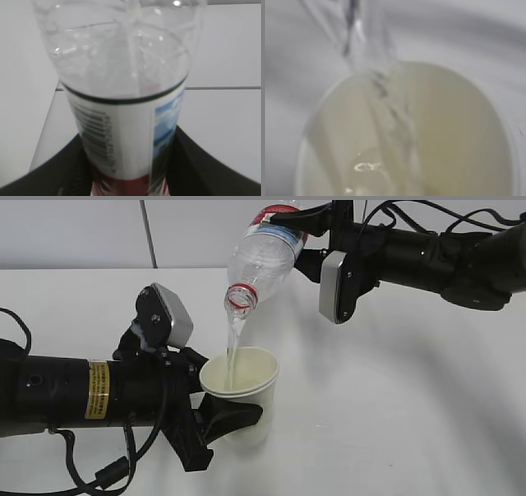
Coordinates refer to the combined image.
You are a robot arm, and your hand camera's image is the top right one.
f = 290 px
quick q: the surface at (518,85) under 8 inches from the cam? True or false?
false
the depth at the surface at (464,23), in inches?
16.0 inches
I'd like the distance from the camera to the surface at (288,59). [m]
0.325 metres
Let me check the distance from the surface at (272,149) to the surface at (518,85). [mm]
257 millimetres
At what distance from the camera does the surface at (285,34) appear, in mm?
357 millimetres
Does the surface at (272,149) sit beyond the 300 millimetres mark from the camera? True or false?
false
